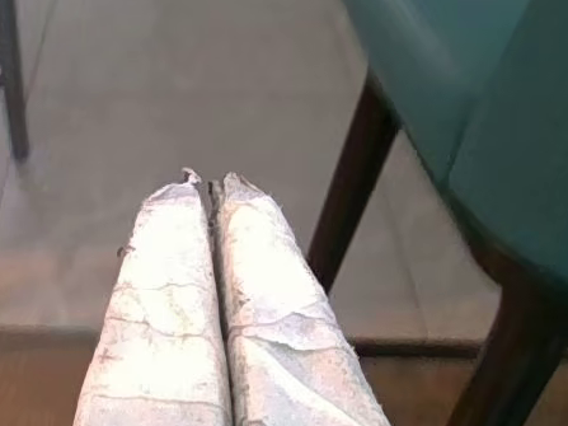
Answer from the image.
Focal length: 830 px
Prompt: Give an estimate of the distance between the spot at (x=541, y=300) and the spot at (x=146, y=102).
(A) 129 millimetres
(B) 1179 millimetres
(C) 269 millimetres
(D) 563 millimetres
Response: (B)

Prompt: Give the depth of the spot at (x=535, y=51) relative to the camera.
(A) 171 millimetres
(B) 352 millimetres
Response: (B)

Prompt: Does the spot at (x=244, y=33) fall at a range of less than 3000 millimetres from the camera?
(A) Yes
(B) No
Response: (A)

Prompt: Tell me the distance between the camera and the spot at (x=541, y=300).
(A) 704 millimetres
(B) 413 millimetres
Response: (B)

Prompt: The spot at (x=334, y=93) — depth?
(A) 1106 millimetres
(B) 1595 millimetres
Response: (B)

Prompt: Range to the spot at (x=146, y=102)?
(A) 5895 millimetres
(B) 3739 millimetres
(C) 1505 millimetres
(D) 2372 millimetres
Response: (C)

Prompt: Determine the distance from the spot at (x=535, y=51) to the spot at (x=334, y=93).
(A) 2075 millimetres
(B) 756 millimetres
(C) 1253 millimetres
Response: (C)

